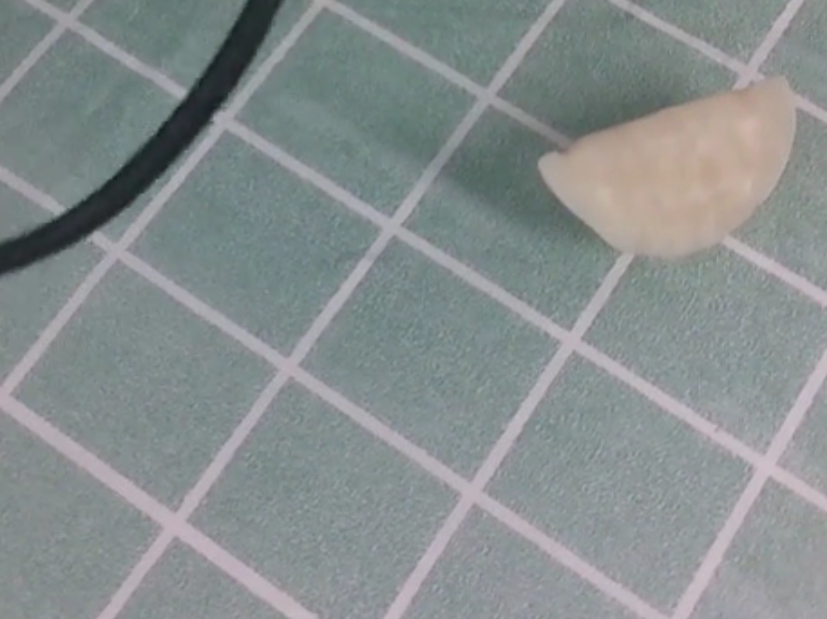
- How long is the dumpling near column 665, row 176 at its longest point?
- 5.2 cm
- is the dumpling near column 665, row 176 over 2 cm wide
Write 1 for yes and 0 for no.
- 1
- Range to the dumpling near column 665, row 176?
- 35.6 cm
